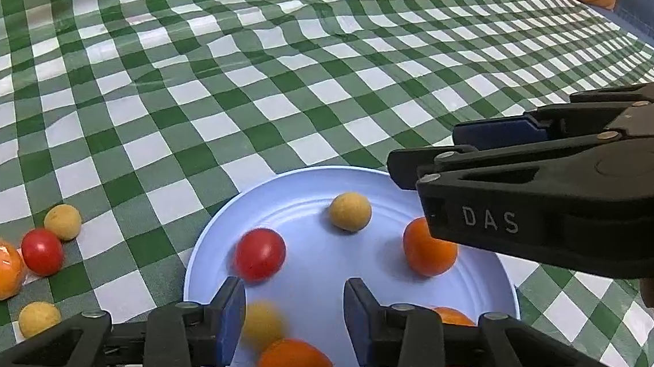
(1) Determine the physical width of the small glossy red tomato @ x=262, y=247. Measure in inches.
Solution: 1.2 inches
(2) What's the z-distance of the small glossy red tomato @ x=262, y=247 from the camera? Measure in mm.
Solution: 246 millimetres
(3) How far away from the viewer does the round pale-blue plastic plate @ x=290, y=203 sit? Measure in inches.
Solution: 11.6 inches
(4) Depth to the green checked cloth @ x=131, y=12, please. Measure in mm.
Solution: 481 millimetres
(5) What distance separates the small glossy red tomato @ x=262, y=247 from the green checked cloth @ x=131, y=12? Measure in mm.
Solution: 395 millimetres
